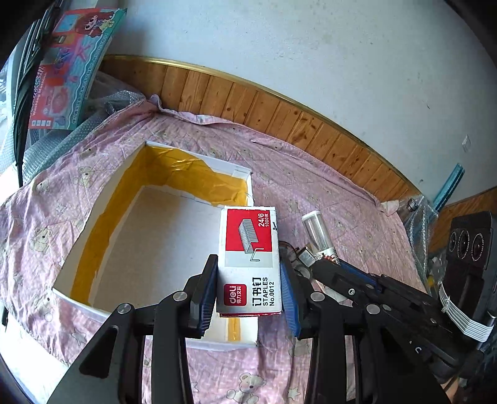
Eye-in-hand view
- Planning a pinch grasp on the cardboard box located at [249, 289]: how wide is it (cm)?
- About 3.6cm.
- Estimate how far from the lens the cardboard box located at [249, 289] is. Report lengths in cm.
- About 10.2cm.
